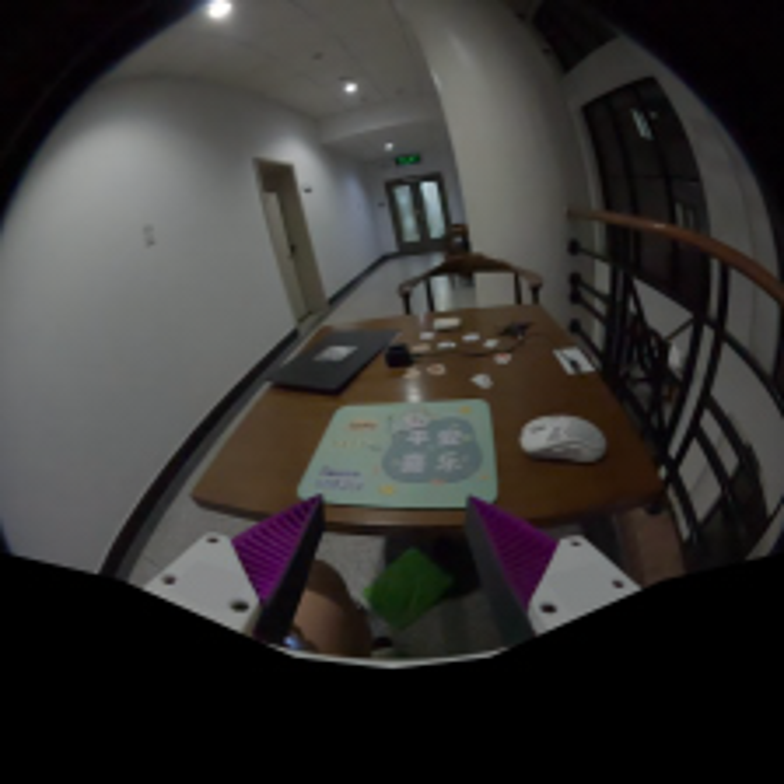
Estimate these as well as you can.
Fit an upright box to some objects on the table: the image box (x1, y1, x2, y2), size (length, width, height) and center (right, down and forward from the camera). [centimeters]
- white computer mouse: [522, 416, 606, 462], [12.1, 5.0, 3.7], [22.6, 6.6, 35.1] cm

